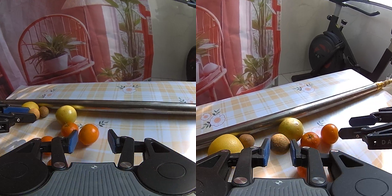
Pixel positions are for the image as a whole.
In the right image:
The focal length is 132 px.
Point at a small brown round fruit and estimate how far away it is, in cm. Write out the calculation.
Location: (280, 143)
Edge pixels: (280, 133), (280, 154)
Apparent span = 154 - 133 = 21 px
True span ~ 2.5 cm
Depth = focal length * true span / apparent span = 132 * 2.5 / 21 = 15.7 cm
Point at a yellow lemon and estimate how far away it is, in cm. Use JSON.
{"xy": [225, 146], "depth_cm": 18.1}
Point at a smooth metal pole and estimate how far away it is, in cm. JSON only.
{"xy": [299, 109], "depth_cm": 27.5}
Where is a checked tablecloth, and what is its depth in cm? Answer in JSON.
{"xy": [263, 101], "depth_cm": 34.4}
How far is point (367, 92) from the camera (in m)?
0.363
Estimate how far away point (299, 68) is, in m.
1.465
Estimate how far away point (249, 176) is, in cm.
6.3
